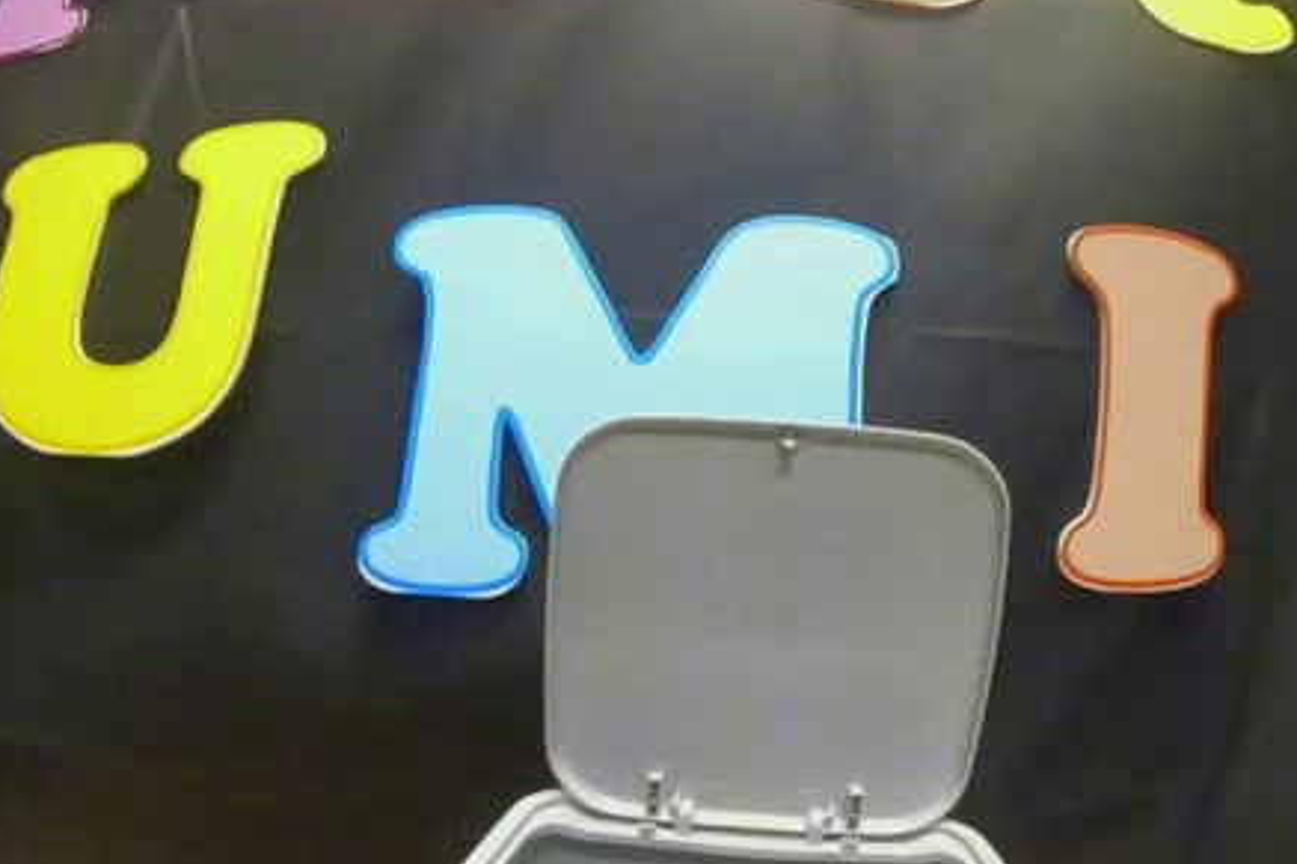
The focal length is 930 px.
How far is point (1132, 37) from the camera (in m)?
0.616
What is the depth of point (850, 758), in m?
0.397
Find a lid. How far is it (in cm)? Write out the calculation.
Position in the image: (782, 550)
Endpoints: (548, 610), (995, 642)
Apparent span = sqrt((995 - 548)^2 + (642 - 610)^2) = 448 px
Actual span: about 19.2 cm
Distance from the camera = focal length * actual span / apparent span = 930 * 19.2 / 448 = 39.9 cm
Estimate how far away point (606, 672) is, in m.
0.398
